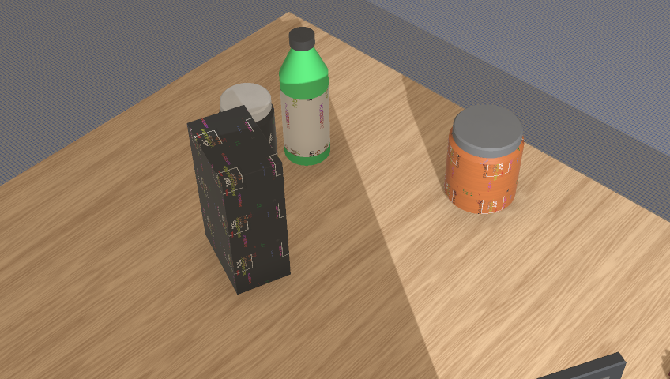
[request] The bottle at (305, 100) nearer to the lens than the box at (241, 197)? Return a boolean.
[reply] false
[request] Give an estimate of the distance between the box at (241, 197) and the jar at (483, 159). Measure in centimetres.
[reply] 28.9cm
[request] Can you tell how far the point at (186, 29) is from the camera (centimetres)?
[reply] 253.6cm
[request] Checking: how far is the jar at (483, 159) from my camera right now (centimetres)?
[reply] 106.5cm
[request] Check whether the distance from the camera to the point at (207, 195) is below 50cm. Return a boolean.
[reply] false
[request] Is distance camera to the point at (517, 156) smaller than 160cm? Return a boolean.
[reply] true
[request] Using depth, how far is the point at (246, 96) from the bottle at (305, 100) (centimetres)?
[reply] 8.9cm
